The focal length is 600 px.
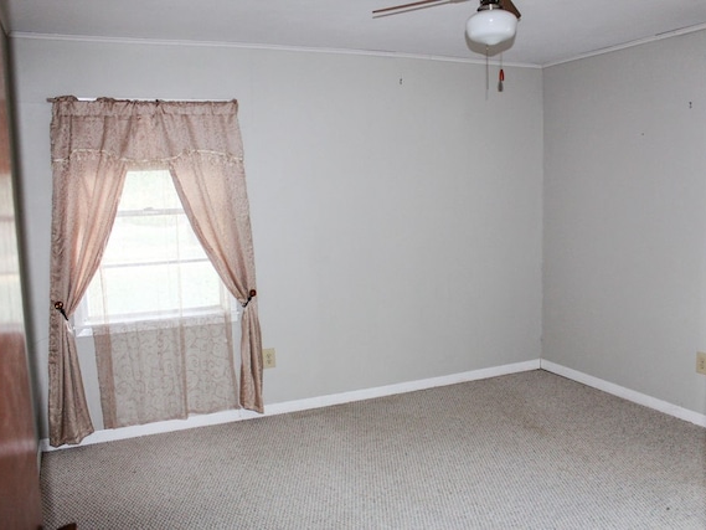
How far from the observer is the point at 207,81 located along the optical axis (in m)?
3.58

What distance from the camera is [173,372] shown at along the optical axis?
3.62 m

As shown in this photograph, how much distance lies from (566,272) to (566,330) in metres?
0.44

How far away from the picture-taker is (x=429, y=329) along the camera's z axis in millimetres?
4293

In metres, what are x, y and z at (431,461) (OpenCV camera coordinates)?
(0.42, 1.05, 3.17)

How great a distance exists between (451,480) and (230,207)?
6.55 feet

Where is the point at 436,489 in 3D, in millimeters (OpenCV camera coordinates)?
(403, 1086, 2877)

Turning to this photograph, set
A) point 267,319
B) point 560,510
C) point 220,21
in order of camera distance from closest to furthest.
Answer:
point 560,510, point 220,21, point 267,319

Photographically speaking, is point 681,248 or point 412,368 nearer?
point 681,248

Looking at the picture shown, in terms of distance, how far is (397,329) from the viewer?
419 centimetres

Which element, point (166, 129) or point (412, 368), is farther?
point (412, 368)

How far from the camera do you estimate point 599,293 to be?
4.12m

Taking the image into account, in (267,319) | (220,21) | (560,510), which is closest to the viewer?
(560,510)

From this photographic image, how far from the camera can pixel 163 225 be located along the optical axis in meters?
3.55

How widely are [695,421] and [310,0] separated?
10.5 feet

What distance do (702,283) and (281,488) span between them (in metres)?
2.64

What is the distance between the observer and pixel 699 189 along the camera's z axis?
342cm

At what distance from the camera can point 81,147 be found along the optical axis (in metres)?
3.32

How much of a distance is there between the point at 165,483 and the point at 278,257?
1.48 metres

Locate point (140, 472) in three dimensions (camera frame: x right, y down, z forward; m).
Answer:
(-1.12, 1.09, 3.17)

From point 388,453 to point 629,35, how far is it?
2.86 meters

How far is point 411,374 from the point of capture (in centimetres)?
427

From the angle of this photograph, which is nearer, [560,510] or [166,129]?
[560,510]
